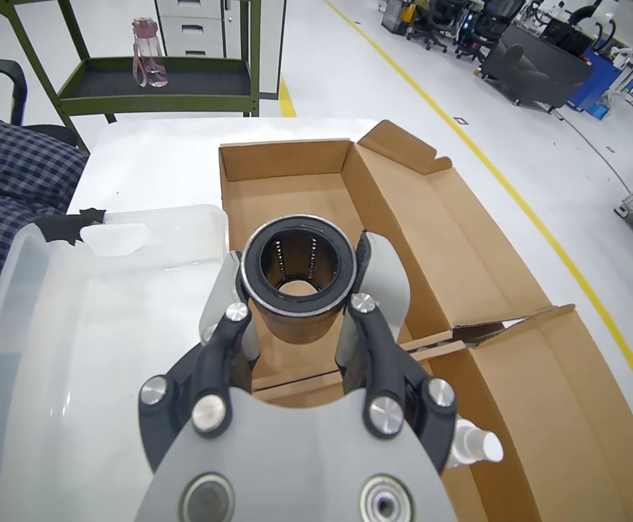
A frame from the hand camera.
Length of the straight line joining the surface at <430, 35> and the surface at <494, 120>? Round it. Roughly 214 centimeters.
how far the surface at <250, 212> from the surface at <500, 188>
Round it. Roughly 189 centimeters.
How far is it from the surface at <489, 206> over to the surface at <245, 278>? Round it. Roughly 177 centimeters.
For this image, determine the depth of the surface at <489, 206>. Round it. Roughly 141 centimeters.
